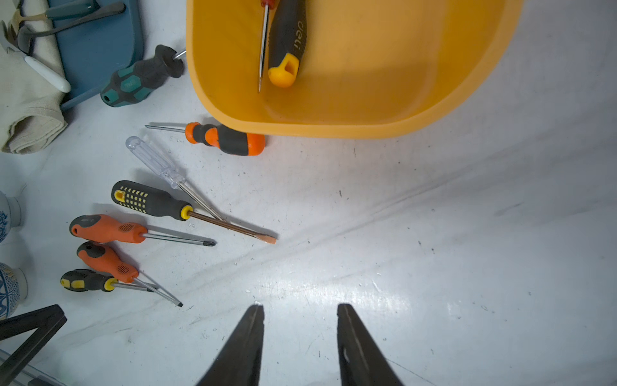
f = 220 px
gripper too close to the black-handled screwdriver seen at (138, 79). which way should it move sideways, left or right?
right
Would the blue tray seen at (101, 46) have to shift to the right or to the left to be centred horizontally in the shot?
right
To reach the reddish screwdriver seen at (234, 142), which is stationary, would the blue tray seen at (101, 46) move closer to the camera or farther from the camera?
closer
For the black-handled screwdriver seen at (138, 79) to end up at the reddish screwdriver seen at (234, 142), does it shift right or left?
right
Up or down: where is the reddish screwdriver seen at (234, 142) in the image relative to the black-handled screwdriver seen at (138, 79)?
down
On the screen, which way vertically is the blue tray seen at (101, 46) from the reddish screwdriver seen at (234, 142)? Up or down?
up
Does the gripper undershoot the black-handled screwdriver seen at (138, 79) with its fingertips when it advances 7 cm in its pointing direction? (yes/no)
yes
